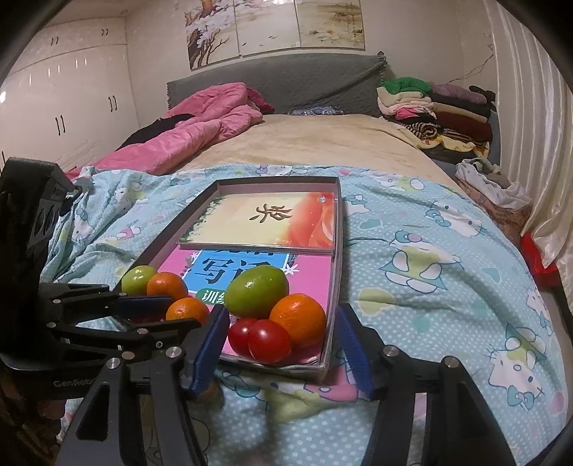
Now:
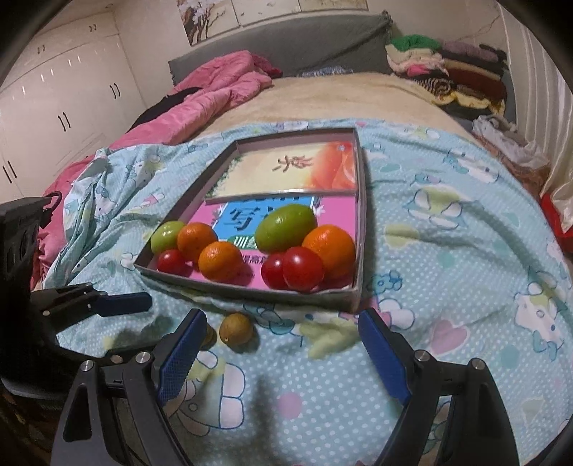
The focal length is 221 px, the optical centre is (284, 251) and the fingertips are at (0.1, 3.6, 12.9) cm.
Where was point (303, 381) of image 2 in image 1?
[268, 443]
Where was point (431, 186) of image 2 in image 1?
[411, 245]
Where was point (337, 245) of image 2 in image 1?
[306, 318]
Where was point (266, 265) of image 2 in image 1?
[233, 329]
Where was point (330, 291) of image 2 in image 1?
[296, 367]
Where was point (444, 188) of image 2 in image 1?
[424, 248]
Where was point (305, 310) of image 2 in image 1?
[270, 379]
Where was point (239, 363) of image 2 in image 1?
[204, 419]
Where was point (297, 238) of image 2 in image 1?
[267, 304]
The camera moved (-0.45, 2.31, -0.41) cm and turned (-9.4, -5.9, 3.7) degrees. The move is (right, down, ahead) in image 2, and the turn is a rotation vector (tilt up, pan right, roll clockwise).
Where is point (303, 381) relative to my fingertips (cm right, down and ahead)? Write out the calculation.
In image 1: (268, 443)
Lens distortion: too large to triangulate
Depth ≈ 13.1 cm
Right of the camera ≈ 1.3 cm
Down from the camera ≈ 8.9 cm
Offset = (right, down, depth) - fingertips = (1.3, 8.9, 13.1) - (0.1, 3.6, 12.9) = (1.2, 5.3, 0.2) cm
Would the fingertips close on that exact spot? no
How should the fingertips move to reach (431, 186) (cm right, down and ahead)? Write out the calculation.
In image 1: (411, 245)
Lens distortion: too large to triangulate
Depth ≈ 19.9 cm
Right of the camera ≈ 16.5 cm
Down from the camera ≈ -7.3 cm
Offset = (right, down, depth) - fingertips = (16.5, -7.3, 19.9) - (0.1, 3.6, 12.9) = (16.4, -10.9, 7.0) cm
Would the fingertips close on that exact spot? no
